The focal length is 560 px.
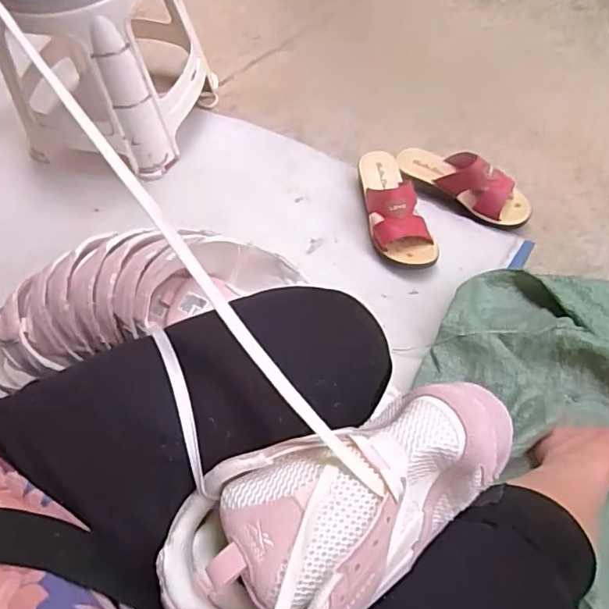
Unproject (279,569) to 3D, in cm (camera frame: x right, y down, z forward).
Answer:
(-1.3, 14.1, 29.5)

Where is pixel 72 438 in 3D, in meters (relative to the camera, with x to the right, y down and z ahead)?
(-0.143, 0.082, 0.340)

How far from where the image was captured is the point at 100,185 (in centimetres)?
99.5

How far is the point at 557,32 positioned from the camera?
112.8 centimetres

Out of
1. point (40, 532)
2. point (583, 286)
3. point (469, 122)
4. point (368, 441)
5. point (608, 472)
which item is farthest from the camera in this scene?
point (469, 122)

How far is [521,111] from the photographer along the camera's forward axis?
39.89 inches

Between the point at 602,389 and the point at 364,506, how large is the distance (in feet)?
1.778

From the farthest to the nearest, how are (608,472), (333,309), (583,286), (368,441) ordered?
(583,286), (608,472), (333,309), (368,441)

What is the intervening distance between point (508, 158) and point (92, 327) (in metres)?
0.740

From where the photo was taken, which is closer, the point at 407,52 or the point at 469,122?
the point at 469,122

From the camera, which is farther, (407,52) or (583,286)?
(407,52)

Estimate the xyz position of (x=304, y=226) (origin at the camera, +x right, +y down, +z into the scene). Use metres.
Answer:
(-0.001, -0.128, 0.911)

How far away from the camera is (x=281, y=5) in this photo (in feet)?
3.896

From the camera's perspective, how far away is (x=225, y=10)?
1201mm

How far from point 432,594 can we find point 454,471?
77 millimetres

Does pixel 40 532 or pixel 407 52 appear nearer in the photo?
pixel 40 532

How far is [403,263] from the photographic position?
0.839 metres

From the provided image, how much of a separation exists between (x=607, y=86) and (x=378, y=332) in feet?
2.958

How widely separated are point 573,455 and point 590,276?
0.329 meters

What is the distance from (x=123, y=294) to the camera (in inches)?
20.55

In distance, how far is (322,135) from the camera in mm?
1015

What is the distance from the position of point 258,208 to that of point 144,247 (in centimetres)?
40.7

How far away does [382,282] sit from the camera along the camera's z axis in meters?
0.851
